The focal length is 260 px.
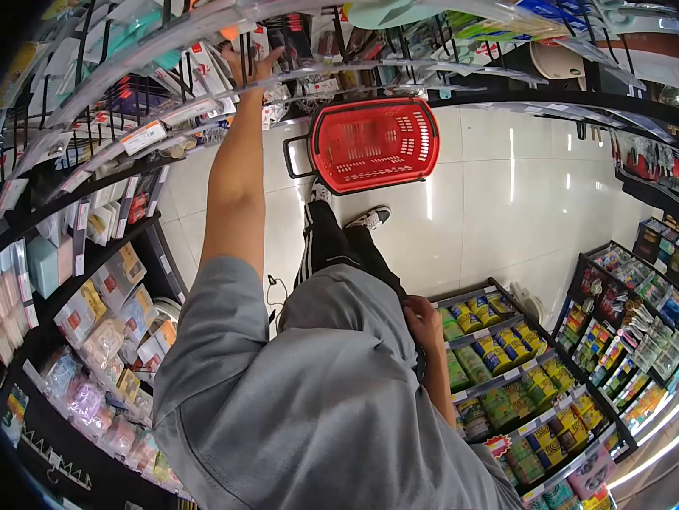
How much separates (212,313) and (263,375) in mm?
60

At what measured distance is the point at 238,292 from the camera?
201mm

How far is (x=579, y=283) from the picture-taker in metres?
1.638

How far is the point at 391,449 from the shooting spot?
152mm

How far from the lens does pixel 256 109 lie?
351 millimetres

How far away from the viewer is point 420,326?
50.2 cm

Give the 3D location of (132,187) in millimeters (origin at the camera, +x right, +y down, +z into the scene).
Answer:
(-764, -243, 705)

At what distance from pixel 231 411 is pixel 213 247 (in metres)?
0.164

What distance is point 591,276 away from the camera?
4.656 feet

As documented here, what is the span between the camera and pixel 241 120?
1.072 feet

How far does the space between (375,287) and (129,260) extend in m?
1.112

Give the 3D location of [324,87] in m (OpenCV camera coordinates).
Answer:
(-0.068, -0.621, 0.825)

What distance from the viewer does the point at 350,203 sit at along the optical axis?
4.354ft

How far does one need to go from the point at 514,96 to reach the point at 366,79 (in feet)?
1.965

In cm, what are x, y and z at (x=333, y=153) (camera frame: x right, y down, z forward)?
(-3.3, -46.3, 113.0)

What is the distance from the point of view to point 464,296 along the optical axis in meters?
1.513
